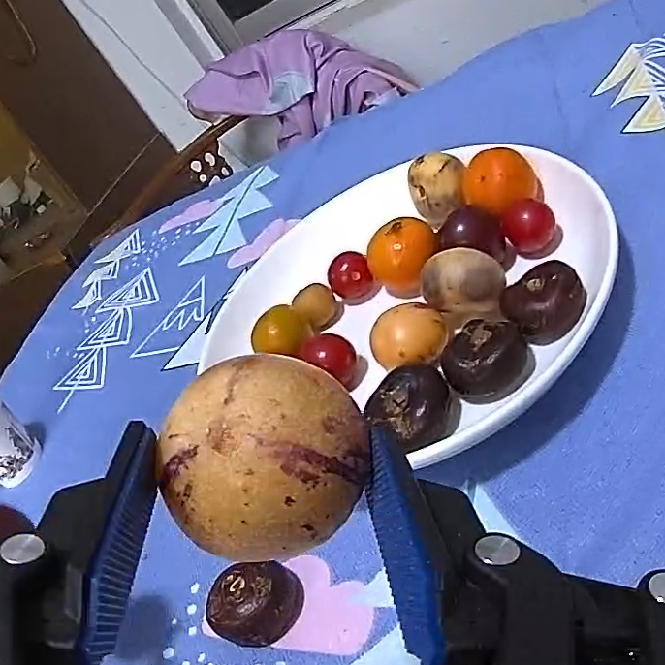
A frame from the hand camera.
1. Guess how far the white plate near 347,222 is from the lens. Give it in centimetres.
Estimated at 43.0 cm.
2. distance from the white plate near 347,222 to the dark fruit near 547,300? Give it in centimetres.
About 19.8 cm apart.
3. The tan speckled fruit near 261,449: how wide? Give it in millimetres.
Just about 41 mm.
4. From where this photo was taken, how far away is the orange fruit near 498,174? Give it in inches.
Estimated at 12.7 in.
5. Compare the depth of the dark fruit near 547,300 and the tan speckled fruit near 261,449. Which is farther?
The dark fruit is further away.
